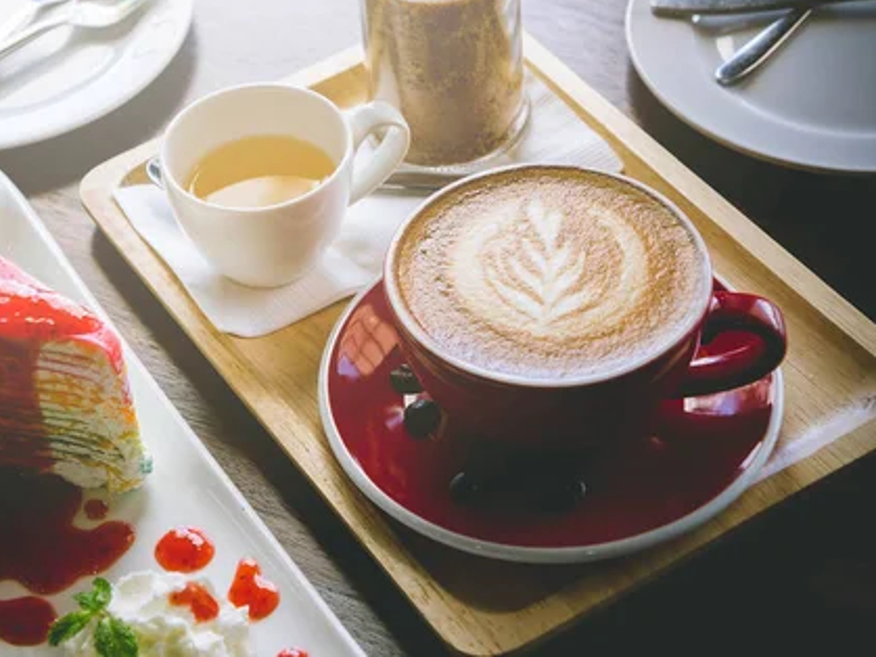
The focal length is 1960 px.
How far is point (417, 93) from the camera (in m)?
0.74
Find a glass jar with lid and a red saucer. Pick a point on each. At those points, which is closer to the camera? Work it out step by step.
Glass jar with lid: pixel (444, 9), depth ~ 71.7 cm
Red saucer: pixel (617, 484), depth ~ 61.8 cm
Compare the depths: 61.8 < 71.7
Closer: red saucer
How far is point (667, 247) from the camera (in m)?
0.62
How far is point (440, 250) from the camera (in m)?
0.64
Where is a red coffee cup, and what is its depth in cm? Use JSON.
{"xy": [590, 396], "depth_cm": 58.9}
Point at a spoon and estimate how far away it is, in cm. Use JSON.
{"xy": [383, 189], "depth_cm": 75.1}
